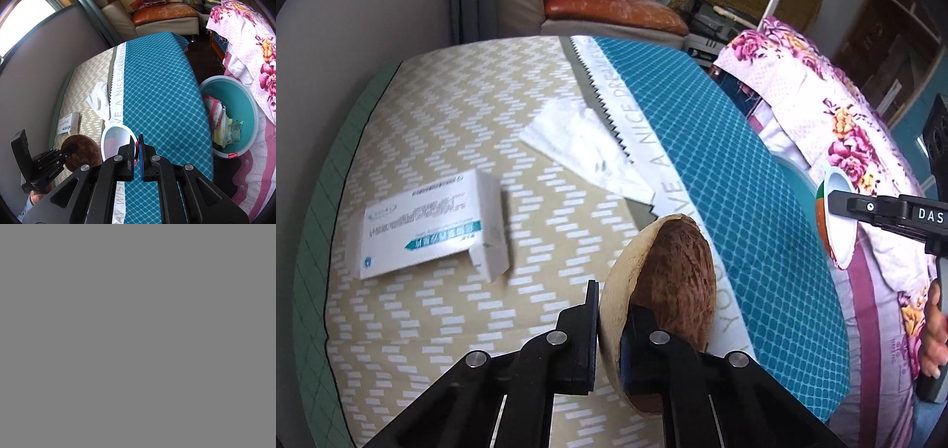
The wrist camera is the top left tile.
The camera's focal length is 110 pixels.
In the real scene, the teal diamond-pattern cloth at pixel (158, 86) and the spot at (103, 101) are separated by 156 mm, point to point.
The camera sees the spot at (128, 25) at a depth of 756 mm.
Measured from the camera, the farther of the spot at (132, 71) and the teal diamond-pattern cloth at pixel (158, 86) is the spot at (132, 71).
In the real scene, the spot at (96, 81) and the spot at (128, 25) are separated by 814 mm, point to point.
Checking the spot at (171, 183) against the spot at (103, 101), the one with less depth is the spot at (171, 183).
